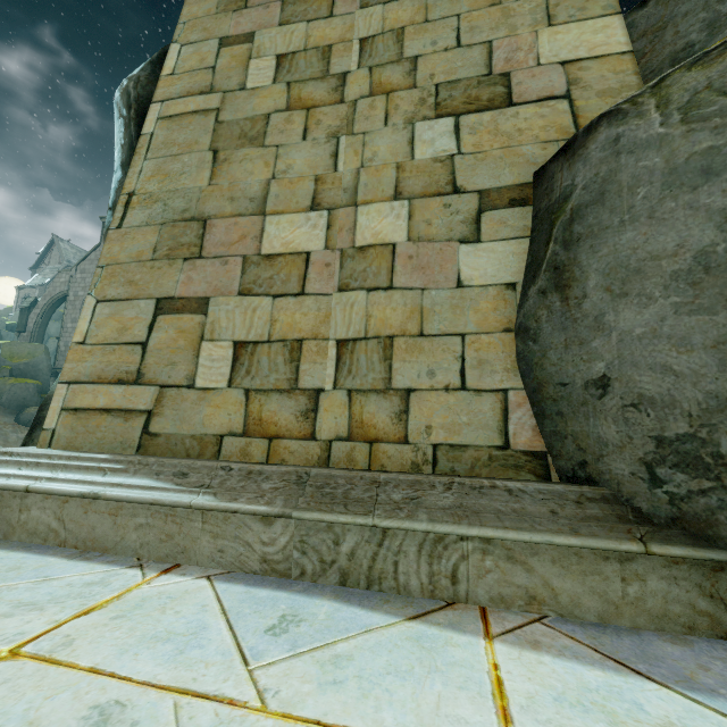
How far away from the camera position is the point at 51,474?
2297 mm

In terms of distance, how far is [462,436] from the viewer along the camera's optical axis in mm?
2010

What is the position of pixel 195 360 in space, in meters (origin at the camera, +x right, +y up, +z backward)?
(-1.16, 0.02, -2.52)

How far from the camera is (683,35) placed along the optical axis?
267 cm

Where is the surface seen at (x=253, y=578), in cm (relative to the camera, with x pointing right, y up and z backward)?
(-53, -104, -176)

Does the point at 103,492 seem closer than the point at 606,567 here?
No

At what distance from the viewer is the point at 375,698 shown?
40.0 inches

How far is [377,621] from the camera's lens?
55.6 inches

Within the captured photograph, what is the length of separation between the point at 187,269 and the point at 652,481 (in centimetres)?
308

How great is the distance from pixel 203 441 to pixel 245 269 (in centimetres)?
122

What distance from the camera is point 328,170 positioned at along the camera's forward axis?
268 centimetres

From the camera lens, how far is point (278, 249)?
2602 millimetres

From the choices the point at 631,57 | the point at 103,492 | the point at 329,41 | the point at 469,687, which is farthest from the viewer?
the point at 329,41

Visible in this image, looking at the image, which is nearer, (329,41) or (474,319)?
(474,319)

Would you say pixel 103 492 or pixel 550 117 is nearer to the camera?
pixel 103 492

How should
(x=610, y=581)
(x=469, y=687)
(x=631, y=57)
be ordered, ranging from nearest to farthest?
(x=469, y=687) < (x=610, y=581) < (x=631, y=57)

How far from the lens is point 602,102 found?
7.67 ft

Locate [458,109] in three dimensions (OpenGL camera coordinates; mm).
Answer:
(670, 1794, -2568)

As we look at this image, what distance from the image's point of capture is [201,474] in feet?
6.89

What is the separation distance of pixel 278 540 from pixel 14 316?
67939 millimetres

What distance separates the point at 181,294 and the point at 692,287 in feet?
9.76

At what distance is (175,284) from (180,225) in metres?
0.52

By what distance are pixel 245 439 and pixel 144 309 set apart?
1338mm
